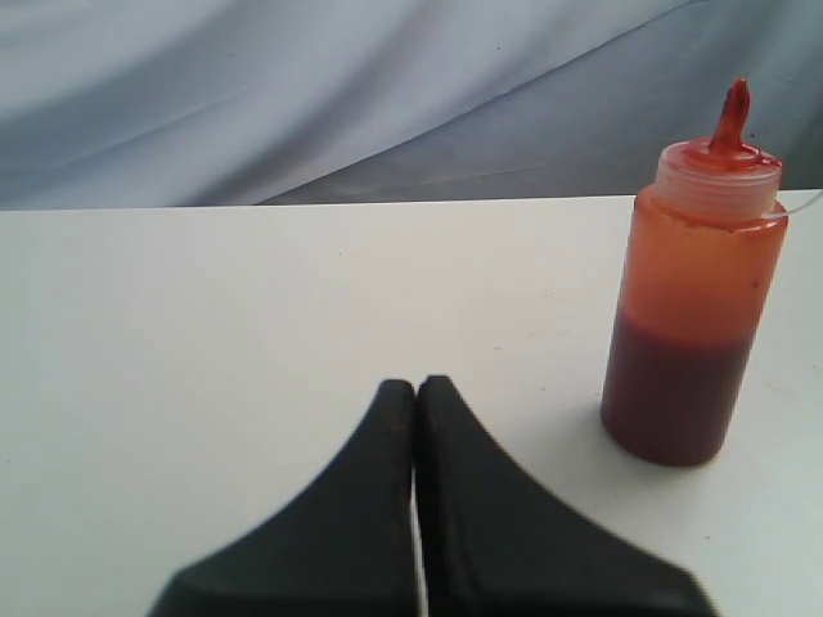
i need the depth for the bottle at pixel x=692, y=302 That's 31.1cm.
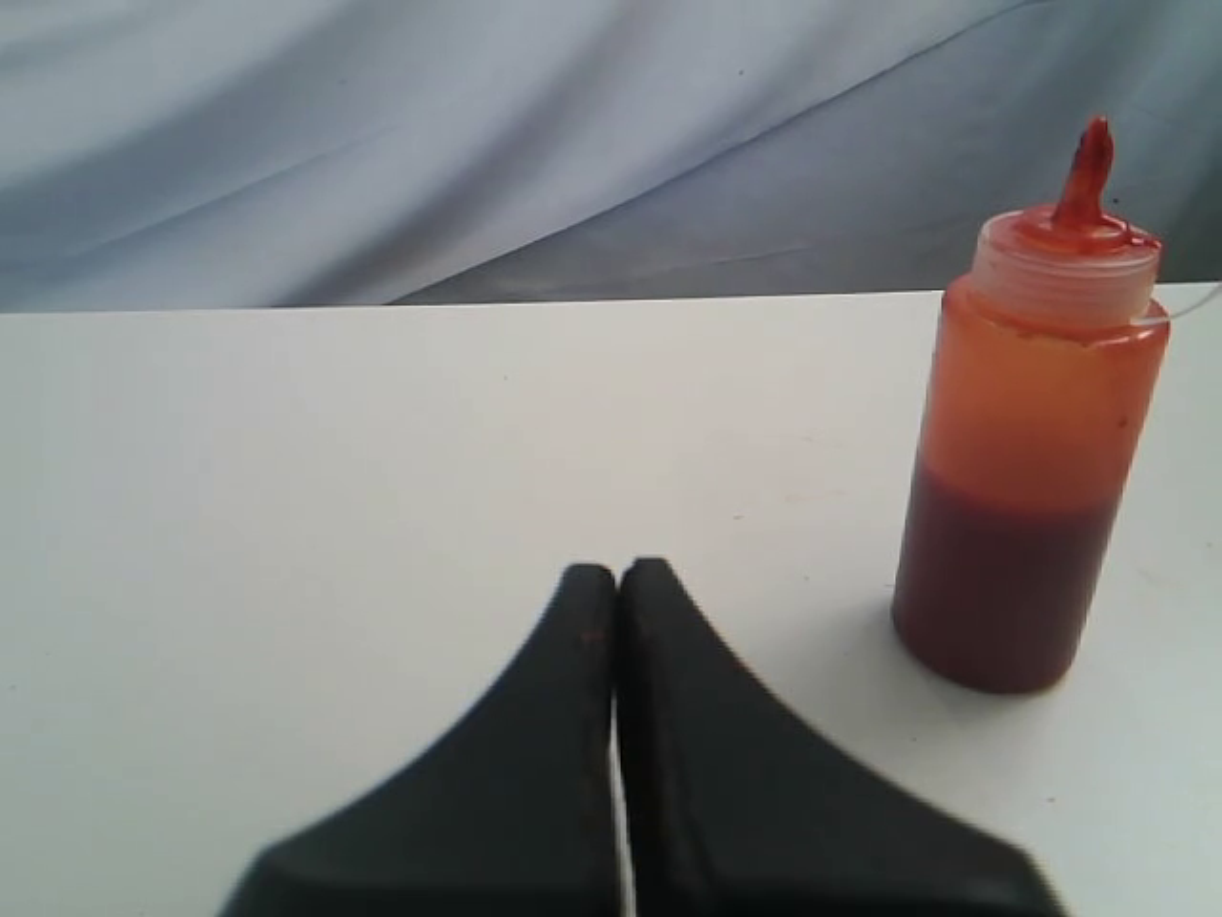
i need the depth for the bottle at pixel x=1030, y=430 That's 30.7cm.
